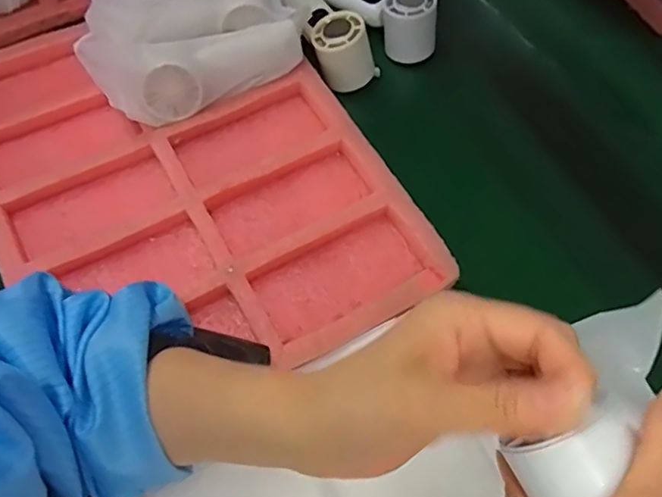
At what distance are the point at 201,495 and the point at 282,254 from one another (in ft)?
0.638

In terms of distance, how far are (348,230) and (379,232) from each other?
0.090 ft

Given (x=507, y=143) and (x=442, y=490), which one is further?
(x=507, y=143)

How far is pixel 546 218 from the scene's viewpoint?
0.755m

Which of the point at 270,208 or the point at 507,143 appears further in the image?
the point at 507,143

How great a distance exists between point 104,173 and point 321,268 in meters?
0.221

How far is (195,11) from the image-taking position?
0.532m

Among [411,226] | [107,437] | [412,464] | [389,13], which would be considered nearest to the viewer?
[107,437]

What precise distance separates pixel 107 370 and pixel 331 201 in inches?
9.98

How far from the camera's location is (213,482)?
379 mm

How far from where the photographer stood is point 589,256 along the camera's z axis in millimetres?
745

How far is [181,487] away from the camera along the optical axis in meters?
0.377

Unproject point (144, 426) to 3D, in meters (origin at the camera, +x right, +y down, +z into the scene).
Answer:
(-0.102, 0.098, 0.297)

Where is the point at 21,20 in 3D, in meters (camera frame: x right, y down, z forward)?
(-0.331, -0.242, 0.618)

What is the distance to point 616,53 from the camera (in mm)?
681

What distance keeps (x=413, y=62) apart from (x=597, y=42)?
25.9 cm

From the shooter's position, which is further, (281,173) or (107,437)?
(281,173)

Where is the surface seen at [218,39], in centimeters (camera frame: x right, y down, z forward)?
(-10.3, -19.1, 52.7)

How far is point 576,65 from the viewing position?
73.1 cm

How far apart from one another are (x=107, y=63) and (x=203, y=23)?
0.099m

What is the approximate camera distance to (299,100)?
22.21 inches

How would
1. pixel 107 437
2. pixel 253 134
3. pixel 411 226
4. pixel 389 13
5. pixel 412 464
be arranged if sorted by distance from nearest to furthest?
1. pixel 107 437
2. pixel 412 464
3. pixel 411 226
4. pixel 253 134
5. pixel 389 13

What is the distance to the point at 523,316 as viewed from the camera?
0.219 metres
